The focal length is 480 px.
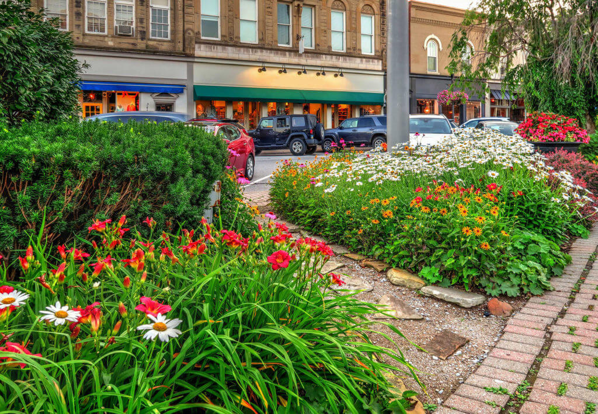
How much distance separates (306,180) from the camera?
271 inches

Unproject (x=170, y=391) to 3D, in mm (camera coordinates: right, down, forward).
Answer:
(-510, 734, 1910)

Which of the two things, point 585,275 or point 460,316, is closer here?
point 460,316

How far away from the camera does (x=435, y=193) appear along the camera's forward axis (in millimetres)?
5000

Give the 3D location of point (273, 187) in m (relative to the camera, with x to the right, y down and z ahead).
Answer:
(-0.42, -0.33, 7.88)

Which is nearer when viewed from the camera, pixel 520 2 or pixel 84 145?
pixel 84 145

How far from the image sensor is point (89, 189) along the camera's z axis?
3.16 meters

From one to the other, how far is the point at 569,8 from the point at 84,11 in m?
21.2

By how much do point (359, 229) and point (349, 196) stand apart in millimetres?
722

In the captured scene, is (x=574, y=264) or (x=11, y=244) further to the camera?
(x=574, y=264)

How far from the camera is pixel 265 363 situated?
6.67 ft

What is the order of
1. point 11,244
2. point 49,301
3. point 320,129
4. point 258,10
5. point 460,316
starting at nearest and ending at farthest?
point 49,301, point 11,244, point 460,316, point 320,129, point 258,10

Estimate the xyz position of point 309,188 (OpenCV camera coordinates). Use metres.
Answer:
(0.14, -0.25, 6.41)

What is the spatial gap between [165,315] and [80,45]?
81.4 ft

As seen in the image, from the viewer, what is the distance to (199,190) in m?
3.59

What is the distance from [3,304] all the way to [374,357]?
6.75 feet

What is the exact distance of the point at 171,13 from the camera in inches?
987

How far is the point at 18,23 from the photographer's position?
189 inches

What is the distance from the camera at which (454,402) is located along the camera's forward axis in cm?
258

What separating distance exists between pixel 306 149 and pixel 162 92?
870cm

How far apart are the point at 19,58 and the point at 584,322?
5404 mm

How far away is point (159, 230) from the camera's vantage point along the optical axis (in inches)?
133

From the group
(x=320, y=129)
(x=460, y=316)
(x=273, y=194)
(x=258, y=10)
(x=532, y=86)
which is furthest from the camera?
(x=258, y=10)
